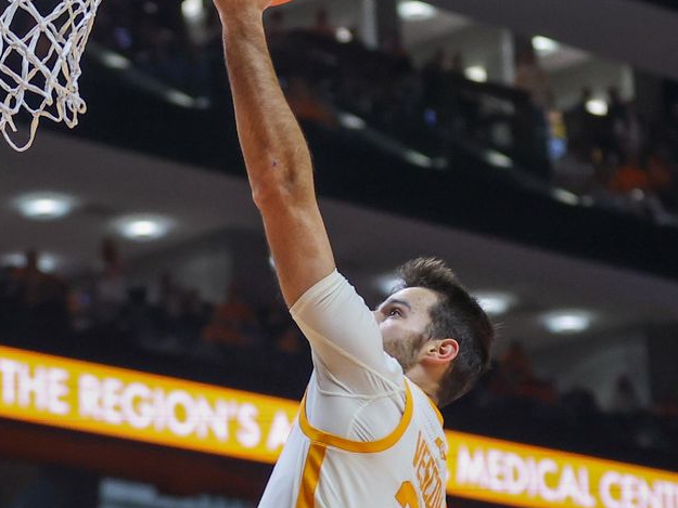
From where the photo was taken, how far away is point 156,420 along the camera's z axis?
35.7 feet

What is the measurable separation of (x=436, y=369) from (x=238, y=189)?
11.1m

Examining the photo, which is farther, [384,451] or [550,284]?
[550,284]

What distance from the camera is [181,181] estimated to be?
14.3 m

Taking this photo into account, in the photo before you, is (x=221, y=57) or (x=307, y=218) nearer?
(x=307, y=218)

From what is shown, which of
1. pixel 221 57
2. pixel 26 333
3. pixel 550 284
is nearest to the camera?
pixel 26 333

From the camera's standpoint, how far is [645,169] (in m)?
15.6

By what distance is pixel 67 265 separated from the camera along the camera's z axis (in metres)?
17.3

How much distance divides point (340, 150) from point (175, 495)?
3637 millimetres

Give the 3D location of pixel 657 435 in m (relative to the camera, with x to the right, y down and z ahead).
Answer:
(2.74, 1.57, 14.08)

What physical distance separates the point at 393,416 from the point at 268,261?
42.8 ft

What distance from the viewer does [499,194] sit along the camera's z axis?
14.9 metres

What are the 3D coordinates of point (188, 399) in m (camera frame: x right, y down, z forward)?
(-1.02, 0.99, 11.11)

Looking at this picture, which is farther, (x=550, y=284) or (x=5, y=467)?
(x=550, y=284)

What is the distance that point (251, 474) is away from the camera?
443 inches

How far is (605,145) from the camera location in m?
15.4

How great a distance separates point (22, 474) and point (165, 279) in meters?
2.49

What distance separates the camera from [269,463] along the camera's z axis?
11241mm

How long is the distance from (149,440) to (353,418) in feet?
25.7

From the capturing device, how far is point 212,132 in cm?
1340

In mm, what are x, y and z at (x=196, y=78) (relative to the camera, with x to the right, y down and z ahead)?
(-1109, -1371, 12761)

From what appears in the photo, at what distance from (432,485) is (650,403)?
14.4 m

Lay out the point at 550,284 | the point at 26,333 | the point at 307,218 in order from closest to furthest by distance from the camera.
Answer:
the point at 307,218 → the point at 26,333 → the point at 550,284
